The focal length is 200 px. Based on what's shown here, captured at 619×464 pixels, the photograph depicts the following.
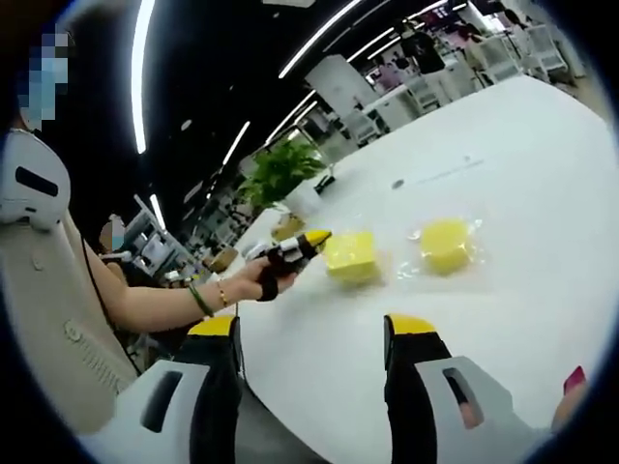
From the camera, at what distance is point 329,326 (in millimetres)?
330

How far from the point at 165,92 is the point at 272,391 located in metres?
3.315

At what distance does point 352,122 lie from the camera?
304.8cm

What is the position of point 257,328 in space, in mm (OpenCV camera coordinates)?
(-142, 265, 486)

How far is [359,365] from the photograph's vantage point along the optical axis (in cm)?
22.9

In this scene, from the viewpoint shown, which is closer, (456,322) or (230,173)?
(456,322)

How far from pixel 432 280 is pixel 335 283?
209 millimetres

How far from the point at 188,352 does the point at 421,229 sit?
377 millimetres

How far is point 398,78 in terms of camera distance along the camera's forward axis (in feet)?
11.665

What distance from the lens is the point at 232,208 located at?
206.77 inches

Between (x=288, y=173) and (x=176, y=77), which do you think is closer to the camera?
(x=288, y=173)

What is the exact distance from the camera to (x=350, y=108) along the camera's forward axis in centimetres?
479.3

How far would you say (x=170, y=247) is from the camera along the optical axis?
2025mm

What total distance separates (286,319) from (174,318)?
0.811 feet

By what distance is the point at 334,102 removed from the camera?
15.936ft

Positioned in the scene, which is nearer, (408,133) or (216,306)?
(216,306)

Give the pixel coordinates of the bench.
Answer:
[513, 184]

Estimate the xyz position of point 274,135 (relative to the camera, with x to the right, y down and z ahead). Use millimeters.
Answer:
(-998, -2515, 5083)
